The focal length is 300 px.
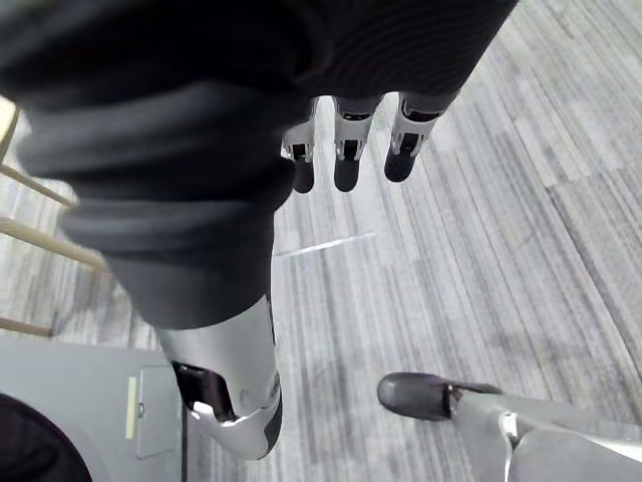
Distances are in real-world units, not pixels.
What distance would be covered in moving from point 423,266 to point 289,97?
561 mm

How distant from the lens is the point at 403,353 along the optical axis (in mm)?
528

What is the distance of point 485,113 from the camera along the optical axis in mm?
658

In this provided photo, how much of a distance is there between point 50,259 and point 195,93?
1.083 meters

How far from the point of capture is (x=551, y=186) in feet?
1.837

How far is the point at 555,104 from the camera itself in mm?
619

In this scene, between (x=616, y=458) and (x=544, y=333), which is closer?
(x=616, y=458)

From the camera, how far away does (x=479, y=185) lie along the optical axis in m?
0.600

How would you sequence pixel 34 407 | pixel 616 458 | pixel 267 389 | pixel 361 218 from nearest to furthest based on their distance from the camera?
pixel 267 389
pixel 616 458
pixel 34 407
pixel 361 218

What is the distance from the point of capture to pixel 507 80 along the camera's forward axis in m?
0.672

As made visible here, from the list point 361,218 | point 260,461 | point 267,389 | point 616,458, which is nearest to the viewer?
point 267,389

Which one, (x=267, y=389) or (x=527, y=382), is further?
(x=527, y=382)

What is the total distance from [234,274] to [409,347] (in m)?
0.522

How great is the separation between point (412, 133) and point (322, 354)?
1.594 feet

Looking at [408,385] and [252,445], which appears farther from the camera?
[408,385]

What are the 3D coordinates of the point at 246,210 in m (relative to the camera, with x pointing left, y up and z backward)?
(0.014, 0.009, -0.062)

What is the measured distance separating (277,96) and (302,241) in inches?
23.97

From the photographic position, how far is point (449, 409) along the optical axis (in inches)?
17.57

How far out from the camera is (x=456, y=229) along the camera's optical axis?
0.581m

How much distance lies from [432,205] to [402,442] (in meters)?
0.430

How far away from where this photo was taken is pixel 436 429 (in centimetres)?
47.4

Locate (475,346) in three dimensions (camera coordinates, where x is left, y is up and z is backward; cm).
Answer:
(-26.9, -15.7, -50.3)

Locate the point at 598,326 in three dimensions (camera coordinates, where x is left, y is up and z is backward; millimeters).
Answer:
(-444, -116, -468)
